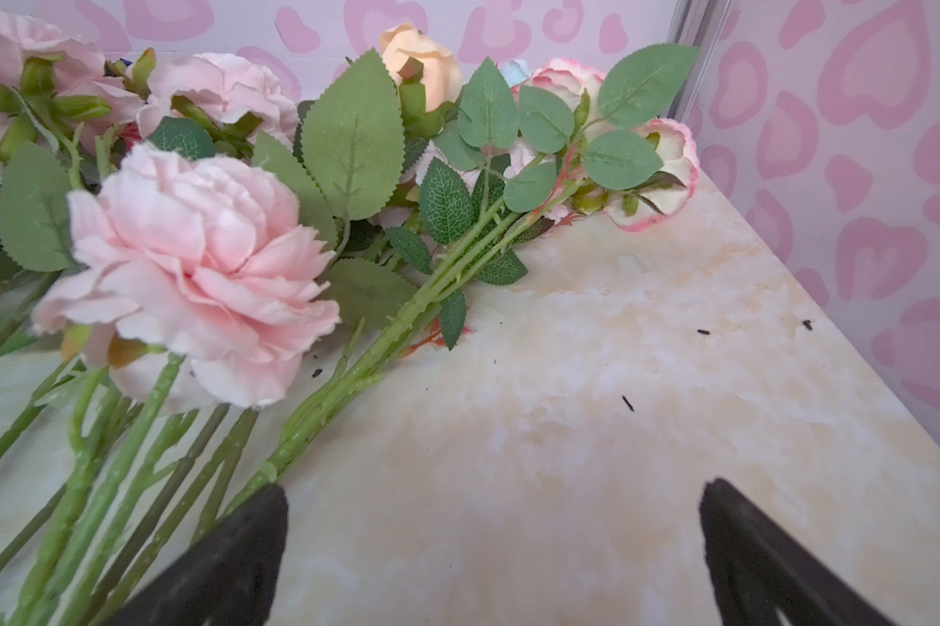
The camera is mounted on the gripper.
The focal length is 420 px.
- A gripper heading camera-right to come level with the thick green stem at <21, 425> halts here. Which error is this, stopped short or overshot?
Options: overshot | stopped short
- overshot
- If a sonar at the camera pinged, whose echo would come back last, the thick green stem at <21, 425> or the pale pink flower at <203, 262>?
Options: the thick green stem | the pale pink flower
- the thick green stem
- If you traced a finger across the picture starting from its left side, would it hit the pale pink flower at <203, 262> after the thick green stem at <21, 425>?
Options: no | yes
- yes
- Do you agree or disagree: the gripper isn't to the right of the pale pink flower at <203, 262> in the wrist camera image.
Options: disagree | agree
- disagree
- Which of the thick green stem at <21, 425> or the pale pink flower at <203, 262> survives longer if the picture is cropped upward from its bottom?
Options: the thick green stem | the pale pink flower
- the pale pink flower
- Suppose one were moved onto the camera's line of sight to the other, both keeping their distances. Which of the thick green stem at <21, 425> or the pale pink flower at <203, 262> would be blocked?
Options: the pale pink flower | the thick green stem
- the thick green stem
